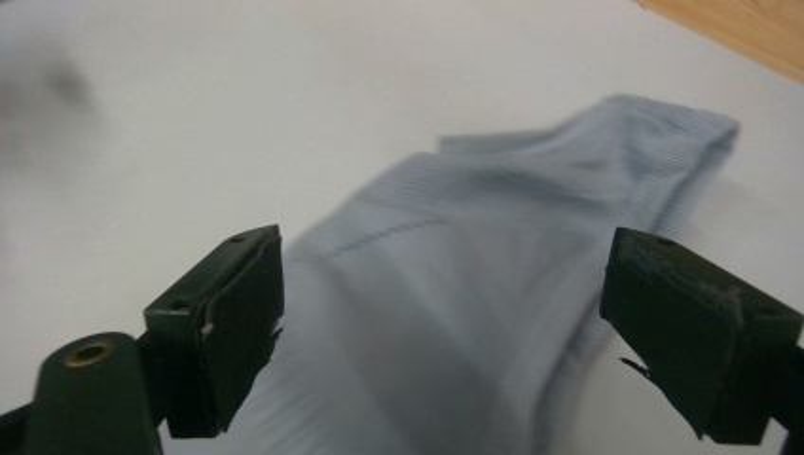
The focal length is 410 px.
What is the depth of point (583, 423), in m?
0.16
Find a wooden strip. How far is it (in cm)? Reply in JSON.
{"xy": [757, 25], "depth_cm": 26.7}
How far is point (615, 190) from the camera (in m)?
0.20
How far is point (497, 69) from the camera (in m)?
0.25
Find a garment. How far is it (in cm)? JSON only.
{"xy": [444, 328], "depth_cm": 17.1}
